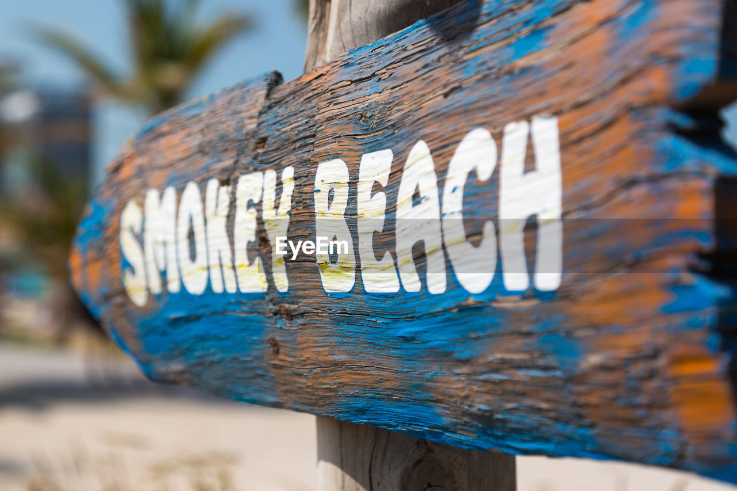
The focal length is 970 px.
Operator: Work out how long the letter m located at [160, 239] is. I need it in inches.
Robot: about 3.5 inches
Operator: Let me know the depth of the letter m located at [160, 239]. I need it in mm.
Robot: about 863 millimetres
